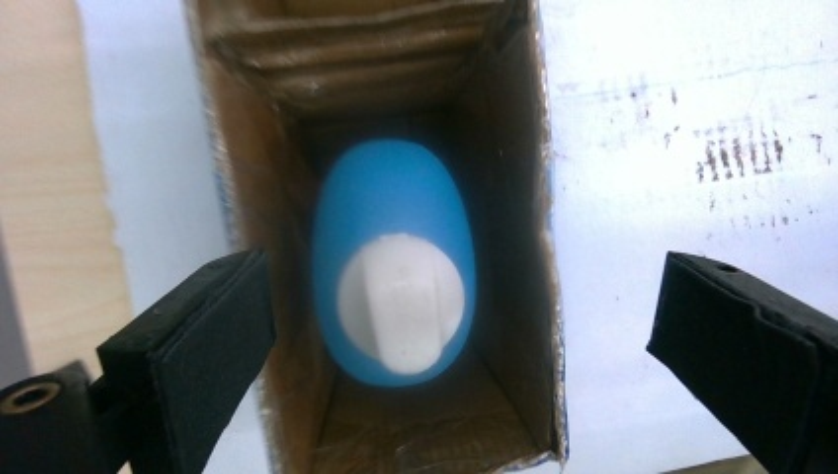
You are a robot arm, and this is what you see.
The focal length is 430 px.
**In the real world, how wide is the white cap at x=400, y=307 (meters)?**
Around 0.032 m across.

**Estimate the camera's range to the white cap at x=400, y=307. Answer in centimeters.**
Around 10.8 cm.

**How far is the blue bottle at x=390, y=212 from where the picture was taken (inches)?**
Its depth is about 4.8 in.

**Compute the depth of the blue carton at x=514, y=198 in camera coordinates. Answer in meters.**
Close to 0.158 m.

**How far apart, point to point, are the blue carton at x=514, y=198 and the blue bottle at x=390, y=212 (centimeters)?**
Straight line: 5.6 cm.

